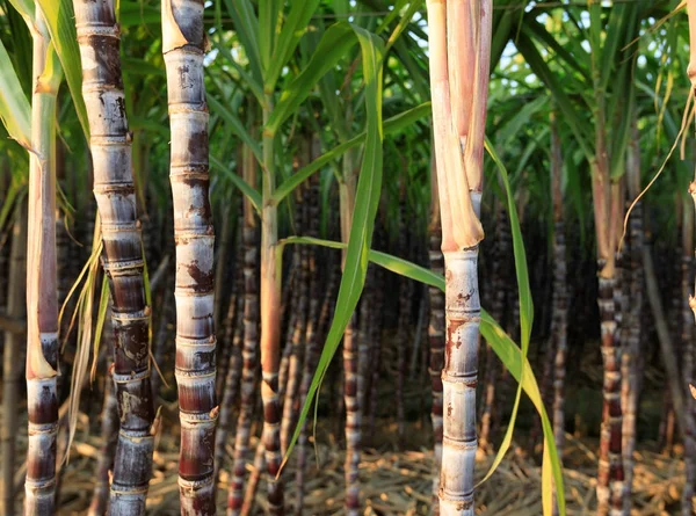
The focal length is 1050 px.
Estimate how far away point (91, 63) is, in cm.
155.2
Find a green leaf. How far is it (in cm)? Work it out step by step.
Location: (359, 216)
Endpoints: (285, 459), (383, 45)
Apparent size = sqrt((383 - 285)**2 + (459 - 45)**2) = 425 px
True size ~ 65.0 cm
Distance from the camera = focal length * true size / apparent size = 1050 * 65.0 / 425 = 160.6 cm
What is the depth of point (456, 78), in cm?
141.2
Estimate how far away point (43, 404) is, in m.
1.713
